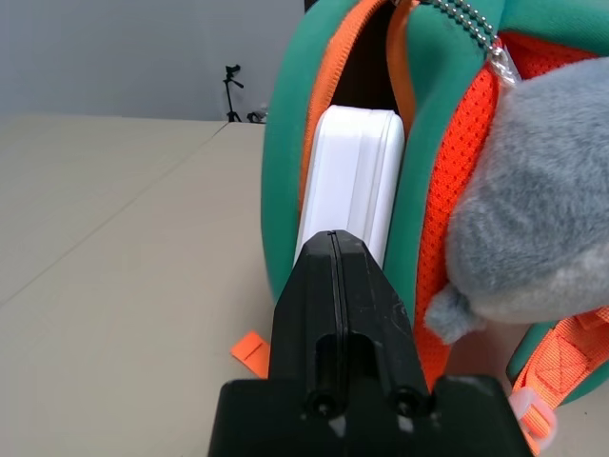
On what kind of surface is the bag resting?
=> The bag is resting on a plain, light beige surface.
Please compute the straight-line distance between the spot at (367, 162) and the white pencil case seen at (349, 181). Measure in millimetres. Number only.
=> 9
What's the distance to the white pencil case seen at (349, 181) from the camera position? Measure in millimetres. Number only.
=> 138
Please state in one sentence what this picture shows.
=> A black gripper is positioned in front of a green and orange bag that holds a white case, with a grey plush toy hanging from the bag.
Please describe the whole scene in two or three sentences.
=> A green bag with orange trim stands on a pale surface, and a white case with rounded edges protrudes from its opening. A grey plush toy and a metal ball chain hang on the bag, and a black gripper reaches in from the bottom of the view. In the background, a small black tripod is visible against a plain, light grey wall.
